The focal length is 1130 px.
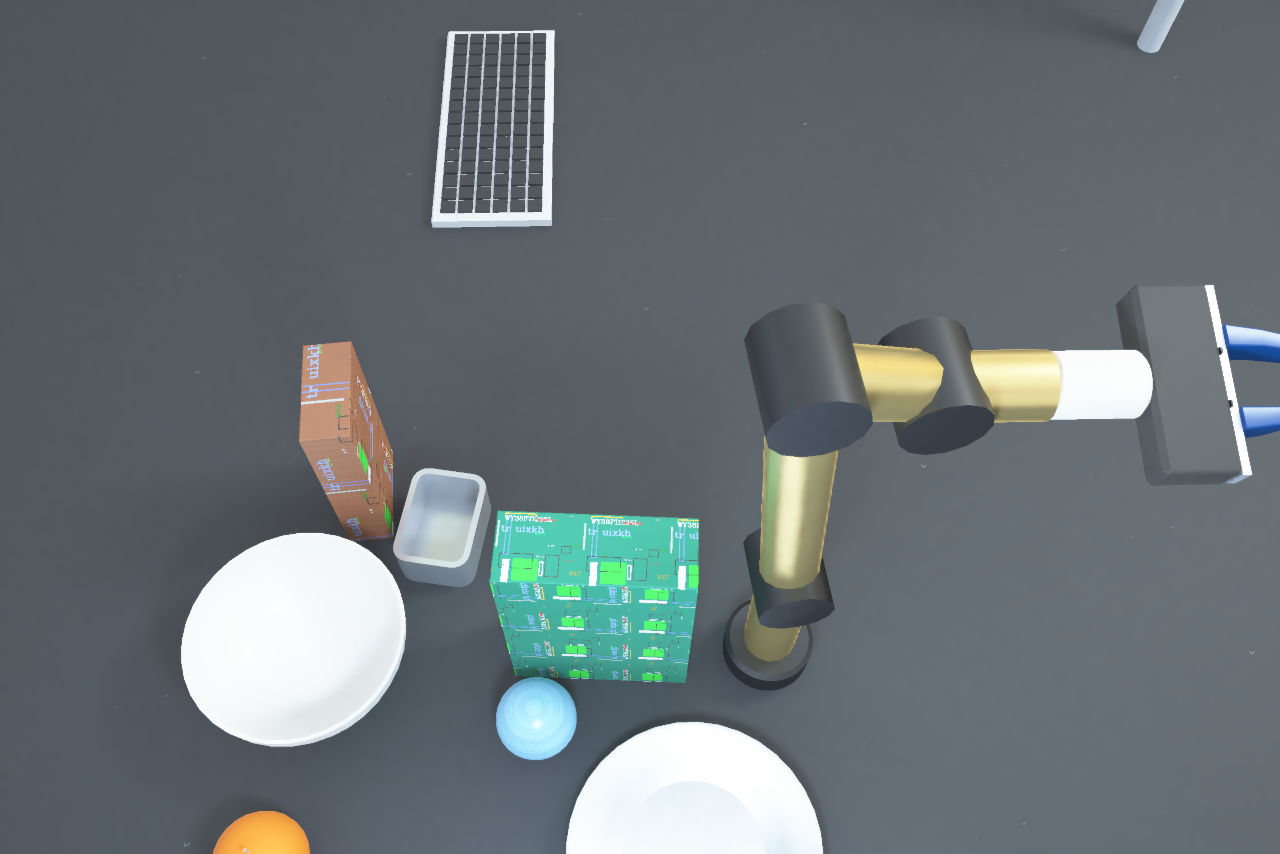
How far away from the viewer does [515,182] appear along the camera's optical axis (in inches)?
49.22

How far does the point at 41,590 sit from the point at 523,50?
2.617 ft

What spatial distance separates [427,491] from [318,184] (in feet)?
1.397

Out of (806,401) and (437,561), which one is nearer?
(806,401)

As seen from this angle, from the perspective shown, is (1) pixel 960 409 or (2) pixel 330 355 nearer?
(1) pixel 960 409

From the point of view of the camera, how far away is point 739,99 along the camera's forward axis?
52.81 inches

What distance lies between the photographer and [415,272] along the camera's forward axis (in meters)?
1.207

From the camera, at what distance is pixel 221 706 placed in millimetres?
929

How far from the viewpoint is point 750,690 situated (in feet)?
3.215

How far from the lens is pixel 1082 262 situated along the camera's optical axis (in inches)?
48.07

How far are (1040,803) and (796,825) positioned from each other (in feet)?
0.682

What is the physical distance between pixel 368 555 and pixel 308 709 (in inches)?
5.54

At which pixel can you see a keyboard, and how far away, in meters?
(496, 130), 1.294 meters

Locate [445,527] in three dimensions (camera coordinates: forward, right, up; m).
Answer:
(1.053, -0.182, -0.094)

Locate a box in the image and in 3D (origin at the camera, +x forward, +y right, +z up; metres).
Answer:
[346, 440], at (0.891, -0.232, -0.011)

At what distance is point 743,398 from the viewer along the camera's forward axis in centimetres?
113.0

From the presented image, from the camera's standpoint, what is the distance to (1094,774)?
3.103 feet

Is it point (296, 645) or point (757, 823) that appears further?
point (296, 645)

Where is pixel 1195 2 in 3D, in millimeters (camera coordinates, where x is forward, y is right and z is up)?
(1434, 707, 541)
